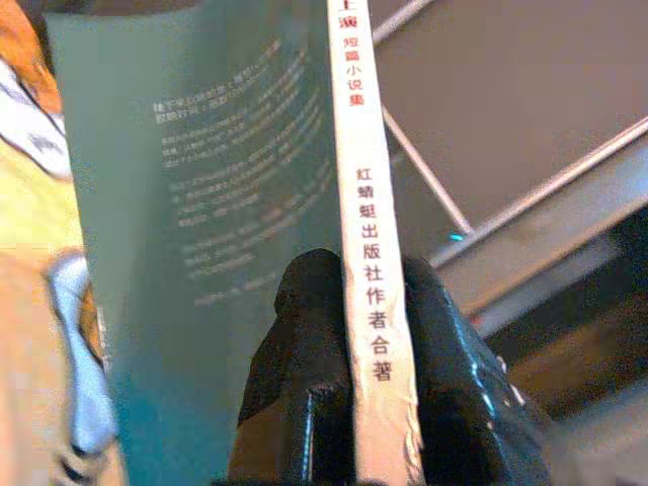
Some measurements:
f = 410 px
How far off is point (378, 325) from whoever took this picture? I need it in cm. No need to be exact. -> 6
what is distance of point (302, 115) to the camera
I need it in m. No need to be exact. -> 0.13
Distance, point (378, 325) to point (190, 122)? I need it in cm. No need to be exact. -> 12
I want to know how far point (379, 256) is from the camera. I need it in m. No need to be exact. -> 0.07
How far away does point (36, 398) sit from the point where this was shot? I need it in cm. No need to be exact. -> 29
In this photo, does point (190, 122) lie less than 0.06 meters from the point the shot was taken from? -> No
